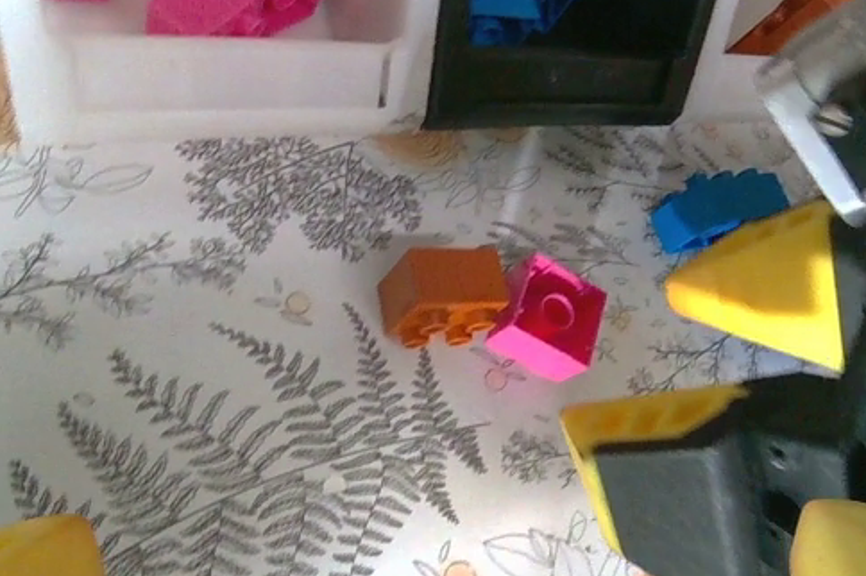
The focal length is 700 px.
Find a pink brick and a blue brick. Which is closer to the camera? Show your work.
Pink brick: at (551, 317), depth ≈ 23.8 cm
Blue brick: at (718, 208), depth ≈ 27.6 cm
Compare the depths: 23.8 < 27.6
Answer: pink brick
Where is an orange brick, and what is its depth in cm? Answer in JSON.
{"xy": [442, 294], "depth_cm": 21.2}
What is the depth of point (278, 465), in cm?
20.5
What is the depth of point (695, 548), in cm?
16.1
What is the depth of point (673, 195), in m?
0.29
